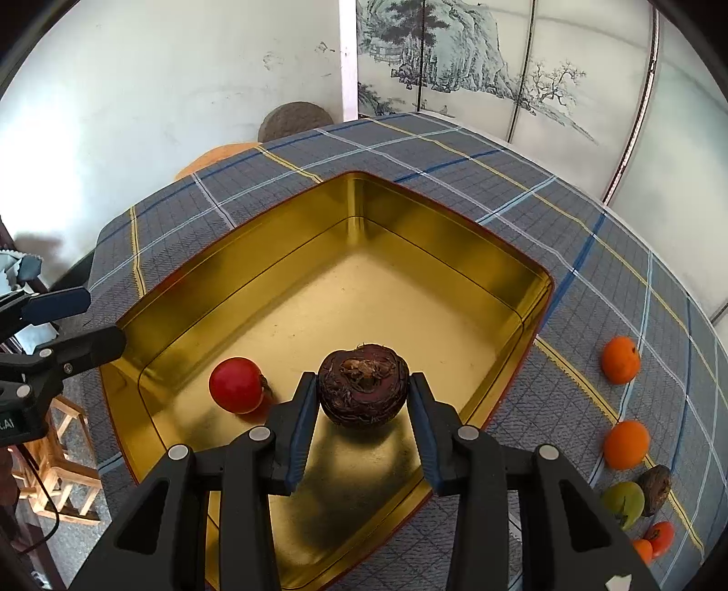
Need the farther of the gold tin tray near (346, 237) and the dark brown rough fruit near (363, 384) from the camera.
The gold tin tray.
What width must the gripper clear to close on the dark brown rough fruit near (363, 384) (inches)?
About 1.4 inches.
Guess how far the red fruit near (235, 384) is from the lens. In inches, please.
About 5.0 inches.
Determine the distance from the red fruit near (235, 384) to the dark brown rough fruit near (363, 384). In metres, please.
About 0.069 metres.
